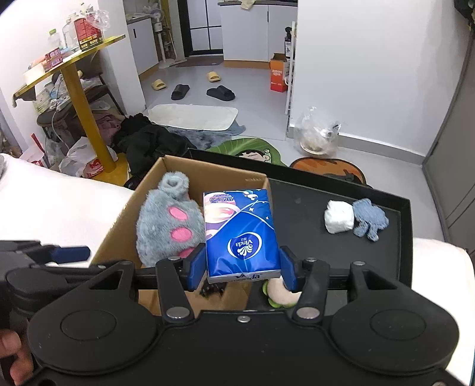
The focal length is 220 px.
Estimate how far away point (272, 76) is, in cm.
157.0
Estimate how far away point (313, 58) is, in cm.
86.5
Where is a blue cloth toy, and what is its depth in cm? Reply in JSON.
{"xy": [371, 217], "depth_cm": 30.1}
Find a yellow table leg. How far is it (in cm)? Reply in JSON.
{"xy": [78, 94], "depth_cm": 69.8}
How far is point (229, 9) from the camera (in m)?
1.591
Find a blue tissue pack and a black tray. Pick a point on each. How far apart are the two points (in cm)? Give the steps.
Blue tissue pack: pixel (241, 241), depth ≈ 13.6 cm
Black tray: pixel (300, 194), depth ≈ 36.1 cm
Offset in the image plane ≈ 10.1 cm
Depth offset = 36.1 − 13.6 = 22.5 cm
Straight-line distance = √(offset in the image plane² + depth offset²) = √(10.1² + 22.5²) = 24.7 cm
